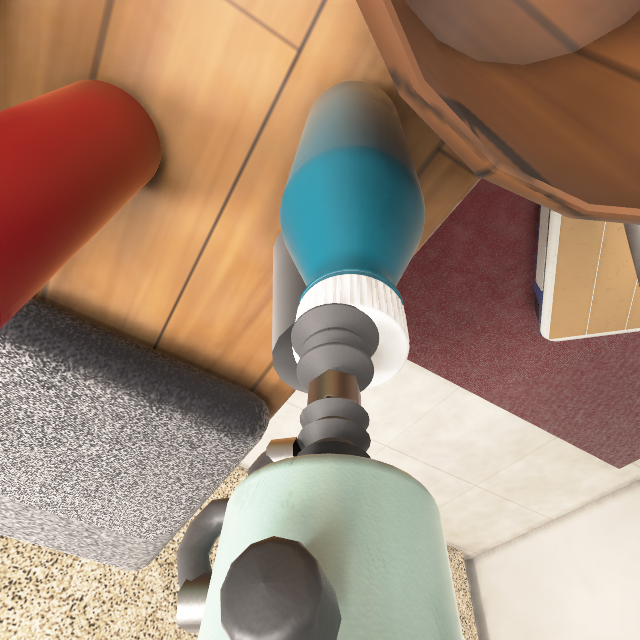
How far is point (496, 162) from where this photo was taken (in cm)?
12.2

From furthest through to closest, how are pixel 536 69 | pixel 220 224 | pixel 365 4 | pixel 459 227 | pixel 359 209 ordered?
1. pixel 459 227
2. pixel 220 224
3. pixel 536 69
4. pixel 359 209
5. pixel 365 4

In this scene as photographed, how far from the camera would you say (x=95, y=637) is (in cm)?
132.6

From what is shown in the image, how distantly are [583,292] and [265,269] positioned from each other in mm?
1016

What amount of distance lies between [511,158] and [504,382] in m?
1.508

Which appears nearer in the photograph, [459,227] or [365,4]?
[365,4]

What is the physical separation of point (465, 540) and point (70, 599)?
5.999 feet

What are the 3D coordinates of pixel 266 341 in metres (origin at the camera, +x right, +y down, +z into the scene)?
(-0.052, 0.021, 0.423)

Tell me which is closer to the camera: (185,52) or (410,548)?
(410,548)

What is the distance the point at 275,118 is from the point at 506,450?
180.7 centimetres

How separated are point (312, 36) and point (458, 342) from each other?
4.125 feet

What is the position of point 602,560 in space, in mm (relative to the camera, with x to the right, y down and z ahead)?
(1193, 1016, 1818)

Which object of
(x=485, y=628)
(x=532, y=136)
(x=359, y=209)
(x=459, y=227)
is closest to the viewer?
(x=359, y=209)

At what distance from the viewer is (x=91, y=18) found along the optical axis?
264 millimetres

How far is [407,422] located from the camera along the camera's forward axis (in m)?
1.700

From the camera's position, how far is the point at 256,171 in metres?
0.317

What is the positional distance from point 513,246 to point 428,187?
980 millimetres

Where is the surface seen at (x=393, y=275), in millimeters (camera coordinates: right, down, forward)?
(25, -15, 148)

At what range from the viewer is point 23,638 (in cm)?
124.3

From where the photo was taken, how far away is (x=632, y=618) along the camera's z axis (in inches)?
64.52

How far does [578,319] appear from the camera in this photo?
45.06 inches

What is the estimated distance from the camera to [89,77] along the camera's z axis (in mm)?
285

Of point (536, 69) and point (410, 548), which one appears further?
point (536, 69)
